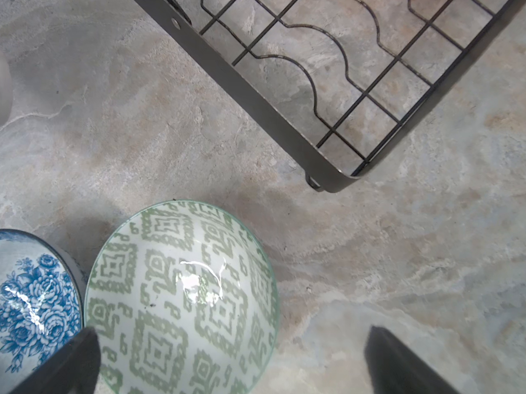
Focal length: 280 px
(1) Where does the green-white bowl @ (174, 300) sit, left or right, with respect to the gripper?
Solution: Left, I think.
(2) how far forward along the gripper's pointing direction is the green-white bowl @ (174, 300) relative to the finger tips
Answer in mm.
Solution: About 90 millimeters along the axis.
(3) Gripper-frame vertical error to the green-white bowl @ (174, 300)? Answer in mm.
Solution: It's 81 millimeters down.
